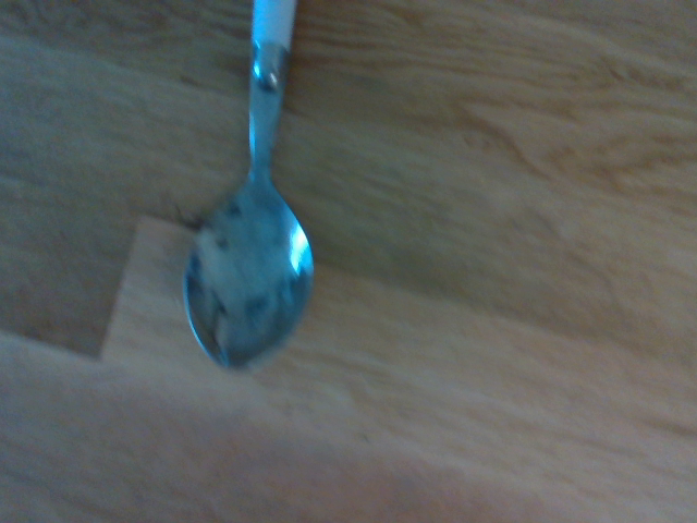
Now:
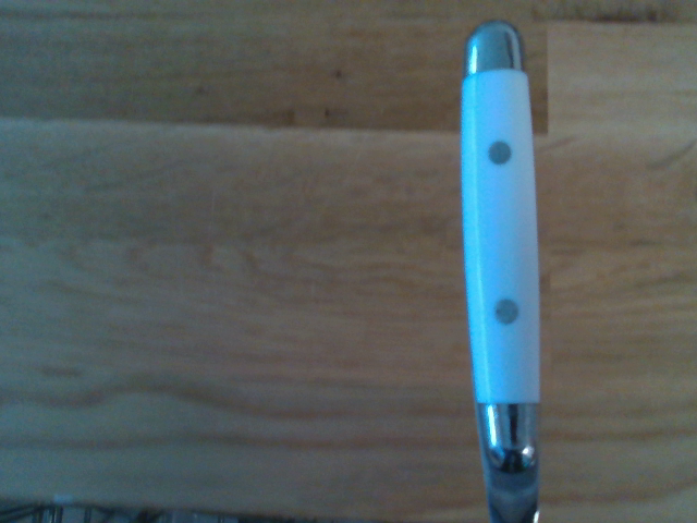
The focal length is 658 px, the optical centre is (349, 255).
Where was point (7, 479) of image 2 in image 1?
out of view
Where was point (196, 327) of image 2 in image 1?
out of view
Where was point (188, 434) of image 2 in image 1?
out of view
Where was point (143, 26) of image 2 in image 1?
out of view
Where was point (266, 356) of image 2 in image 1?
out of view
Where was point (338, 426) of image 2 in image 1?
out of view
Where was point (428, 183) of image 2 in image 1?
out of view
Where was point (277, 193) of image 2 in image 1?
out of view
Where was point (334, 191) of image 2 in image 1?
out of view
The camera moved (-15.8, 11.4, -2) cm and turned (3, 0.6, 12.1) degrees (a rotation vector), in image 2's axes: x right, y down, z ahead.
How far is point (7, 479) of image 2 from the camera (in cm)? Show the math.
Match in image 1: out of view, so can't triangulate
Depth by eye ≈ 23.4 cm
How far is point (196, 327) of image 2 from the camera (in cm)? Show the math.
Match in image 1: out of view, so can't triangulate
Depth by eye ≈ 24.3 cm
